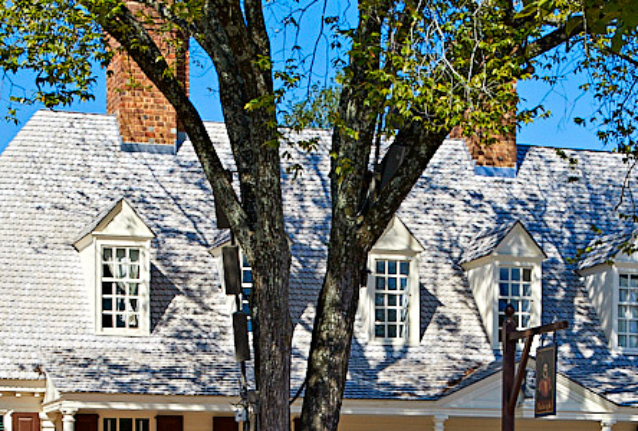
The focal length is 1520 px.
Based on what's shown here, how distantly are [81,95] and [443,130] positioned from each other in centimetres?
347

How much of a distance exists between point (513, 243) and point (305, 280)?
3092 millimetres

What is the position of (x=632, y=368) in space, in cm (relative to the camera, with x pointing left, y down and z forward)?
(-463, 225, 2208)

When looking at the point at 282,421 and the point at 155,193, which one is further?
the point at 155,193

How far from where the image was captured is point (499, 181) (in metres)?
24.3

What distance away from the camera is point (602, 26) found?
979cm

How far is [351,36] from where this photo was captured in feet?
47.9

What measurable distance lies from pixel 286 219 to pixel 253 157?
702 cm

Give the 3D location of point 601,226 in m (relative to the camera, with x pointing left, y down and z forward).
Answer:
(-4.49, 0.17, 23.94)

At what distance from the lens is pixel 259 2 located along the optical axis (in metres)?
15.8

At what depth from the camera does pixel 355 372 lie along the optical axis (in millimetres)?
20723

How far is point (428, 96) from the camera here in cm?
1318

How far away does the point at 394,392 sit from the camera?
20332 millimetres

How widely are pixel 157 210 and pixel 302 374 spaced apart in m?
3.63

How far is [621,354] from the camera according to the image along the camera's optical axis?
2233cm

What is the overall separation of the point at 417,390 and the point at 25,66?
8.30 m

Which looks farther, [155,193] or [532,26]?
[155,193]

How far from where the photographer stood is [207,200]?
22652 mm

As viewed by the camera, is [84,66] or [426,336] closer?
[84,66]

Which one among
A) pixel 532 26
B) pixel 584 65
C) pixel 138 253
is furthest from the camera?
pixel 138 253

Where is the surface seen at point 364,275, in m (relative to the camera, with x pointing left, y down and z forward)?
(-0.51, 0.67, 17.04)

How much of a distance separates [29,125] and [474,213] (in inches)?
271

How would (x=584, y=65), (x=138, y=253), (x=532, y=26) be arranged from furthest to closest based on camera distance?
(x=138, y=253), (x=584, y=65), (x=532, y=26)
